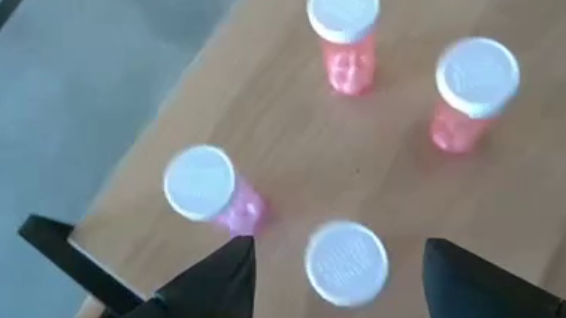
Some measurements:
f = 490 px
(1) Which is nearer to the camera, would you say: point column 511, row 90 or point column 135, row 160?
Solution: Going with point column 511, row 90.
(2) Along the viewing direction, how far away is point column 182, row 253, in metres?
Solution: Maybe 0.230 m.
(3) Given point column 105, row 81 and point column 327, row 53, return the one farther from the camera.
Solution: Point column 105, row 81 is further away.
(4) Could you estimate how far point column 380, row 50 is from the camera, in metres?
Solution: Depth: 0.241 m.
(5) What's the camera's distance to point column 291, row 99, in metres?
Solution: Looks like 0.243 m.
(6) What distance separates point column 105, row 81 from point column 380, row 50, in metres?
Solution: I'd say 1.347 m.
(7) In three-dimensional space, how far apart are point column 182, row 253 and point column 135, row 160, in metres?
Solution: I'd say 0.055 m.
